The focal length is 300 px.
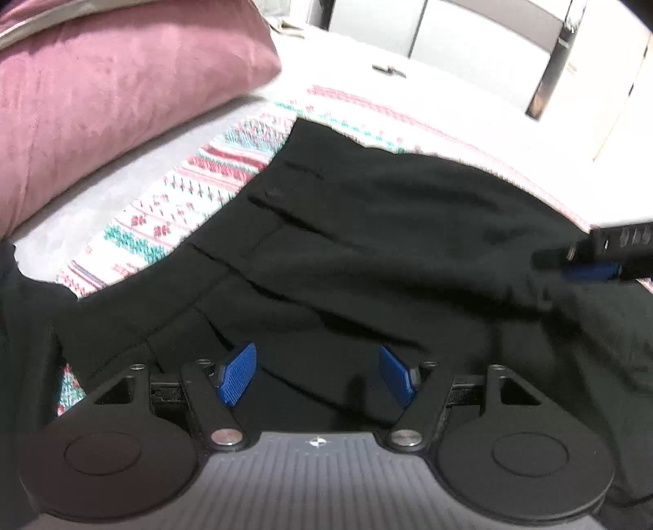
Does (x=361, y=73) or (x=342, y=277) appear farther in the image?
(x=361, y=73)

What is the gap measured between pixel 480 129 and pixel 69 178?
70.4cm

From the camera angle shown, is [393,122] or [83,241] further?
[393,122]

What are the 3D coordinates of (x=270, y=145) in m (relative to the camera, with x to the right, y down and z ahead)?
(-0.053, -0.156, 0.314)

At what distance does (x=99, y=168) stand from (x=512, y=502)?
1.296 ft

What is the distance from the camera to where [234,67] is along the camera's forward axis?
282 millimetres

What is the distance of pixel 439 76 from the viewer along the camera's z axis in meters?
0.820

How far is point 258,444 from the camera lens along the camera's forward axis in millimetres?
58

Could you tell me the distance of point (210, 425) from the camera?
64 mm

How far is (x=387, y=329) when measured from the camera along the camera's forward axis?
17.0cm

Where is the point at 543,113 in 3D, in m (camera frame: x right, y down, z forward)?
(1.416, -1.057, 1.266)

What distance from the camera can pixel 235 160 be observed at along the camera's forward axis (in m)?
0.287

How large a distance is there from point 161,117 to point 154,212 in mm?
118

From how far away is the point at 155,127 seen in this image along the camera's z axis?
25.8 cm

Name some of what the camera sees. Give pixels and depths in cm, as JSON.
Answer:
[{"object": "patterned bedspread", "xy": [196, 192], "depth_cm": 25.1}, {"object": "pink pillow", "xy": [102, 110], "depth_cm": 18.9}]

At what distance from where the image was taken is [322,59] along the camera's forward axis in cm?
64.1

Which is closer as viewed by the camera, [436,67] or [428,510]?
[428,510]

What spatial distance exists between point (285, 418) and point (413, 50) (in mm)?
2039
